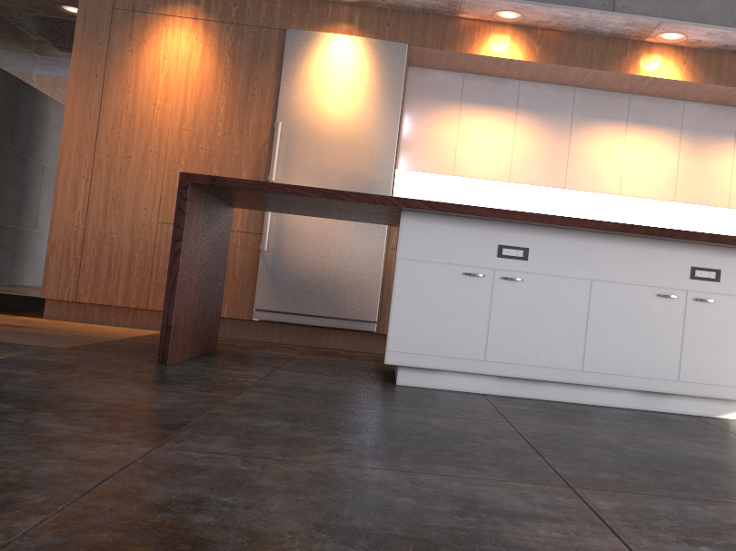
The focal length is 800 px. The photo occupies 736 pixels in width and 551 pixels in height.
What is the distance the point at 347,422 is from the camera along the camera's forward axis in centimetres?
285

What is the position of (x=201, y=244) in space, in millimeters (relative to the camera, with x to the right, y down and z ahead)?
(-902, -168, 4477)

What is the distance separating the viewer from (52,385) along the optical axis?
10.0ft

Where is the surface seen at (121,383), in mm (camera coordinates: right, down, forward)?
(-969, 427, 3280)

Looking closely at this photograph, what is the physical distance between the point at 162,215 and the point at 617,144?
382cm

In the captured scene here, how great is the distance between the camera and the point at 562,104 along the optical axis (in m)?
6.83

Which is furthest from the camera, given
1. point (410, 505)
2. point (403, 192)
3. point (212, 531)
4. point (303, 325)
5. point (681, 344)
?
point (403, 192)

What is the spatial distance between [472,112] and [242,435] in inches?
195

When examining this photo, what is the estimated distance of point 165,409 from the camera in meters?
2.76

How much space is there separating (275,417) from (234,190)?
169cm

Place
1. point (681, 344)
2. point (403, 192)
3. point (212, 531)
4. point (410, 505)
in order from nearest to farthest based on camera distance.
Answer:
point (212, 531), point (410, 505), point (681, 344), point (403, 192)

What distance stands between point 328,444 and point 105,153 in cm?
460

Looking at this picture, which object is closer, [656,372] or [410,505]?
[410,505]

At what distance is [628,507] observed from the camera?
1946mm

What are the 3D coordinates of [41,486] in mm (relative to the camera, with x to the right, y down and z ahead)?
(-656, 426, 1694)

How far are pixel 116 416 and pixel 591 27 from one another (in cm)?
498

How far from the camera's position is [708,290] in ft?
13.5

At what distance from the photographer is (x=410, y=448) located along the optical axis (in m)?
2.46

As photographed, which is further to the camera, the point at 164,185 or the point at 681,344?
the point at 164,185

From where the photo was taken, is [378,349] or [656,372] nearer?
[656,372]

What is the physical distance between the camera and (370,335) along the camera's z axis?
20.8 ft

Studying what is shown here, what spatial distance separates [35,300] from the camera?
6404 mm

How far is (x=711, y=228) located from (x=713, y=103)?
111 cm
